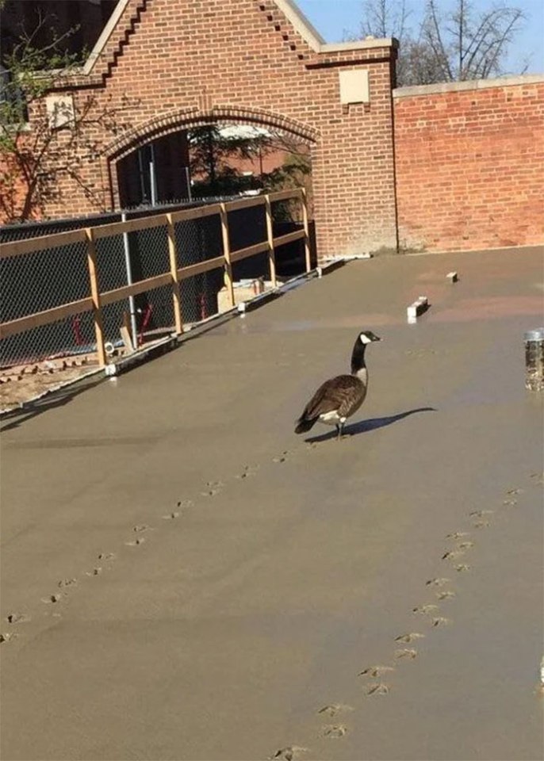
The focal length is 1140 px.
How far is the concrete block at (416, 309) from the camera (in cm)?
1413.3
